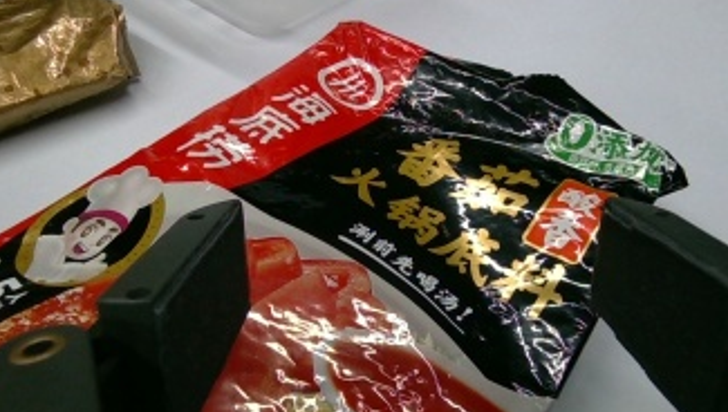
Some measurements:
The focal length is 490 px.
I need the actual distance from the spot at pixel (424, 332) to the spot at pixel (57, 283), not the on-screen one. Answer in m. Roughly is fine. The real-world distance between the spot at pixel (424, 332) and the spot at pixel (57, 283) is approximately 0.09 metres.
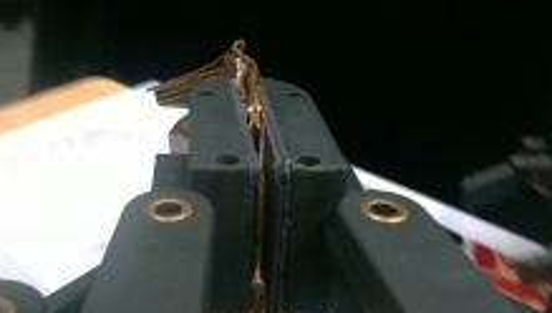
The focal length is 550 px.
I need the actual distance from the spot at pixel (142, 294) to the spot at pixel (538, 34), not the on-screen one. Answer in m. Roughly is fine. The real-world distance between the spot at pixel (142, 294) and the spot at pixel (538, 34) is approximately 0.86 metres.
